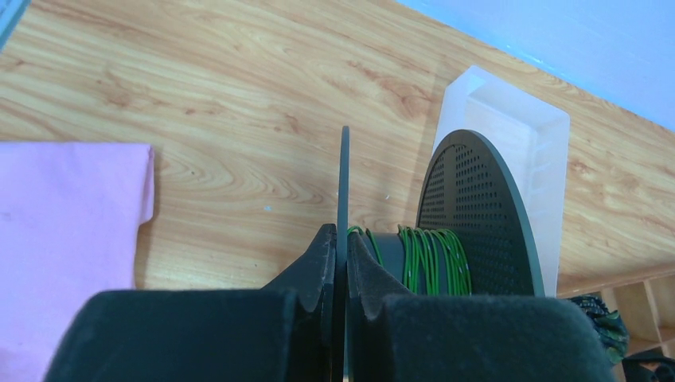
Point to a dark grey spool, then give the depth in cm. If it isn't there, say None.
(477, 214), 15.6 cm
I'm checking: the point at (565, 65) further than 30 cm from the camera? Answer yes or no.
Yes.
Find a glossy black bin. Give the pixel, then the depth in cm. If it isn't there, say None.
None
